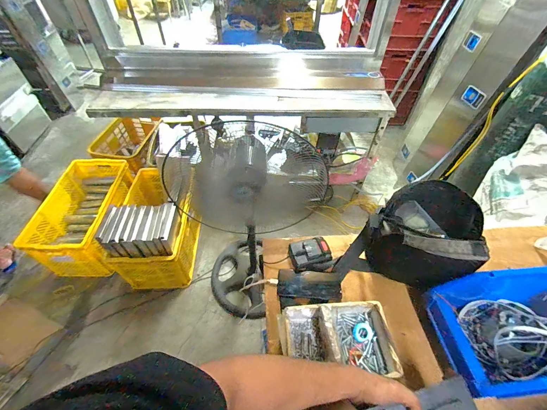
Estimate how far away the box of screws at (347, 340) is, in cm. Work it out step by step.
Opposite edges: (280, 343), (392, 340)
Actual size ≈ 24.6 cm
Apparent size = √((392 - 280)² + (343 - 340)²) = 112 px
Focal length ≈ 270 px
Distance from the camera = focal length × actual size / apparent size = 270 × 24.6 / 112 = 59.3 cm
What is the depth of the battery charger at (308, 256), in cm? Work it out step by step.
Opposite edges: (288, 254), (331, 254)
Actual size ≈ 12.1 cm
Apparent size = 331 - 288 = 43 px
Distance from the camera = focal length × actual size / apparent size = 270 × 12.1 / 43 = 76.0 cm
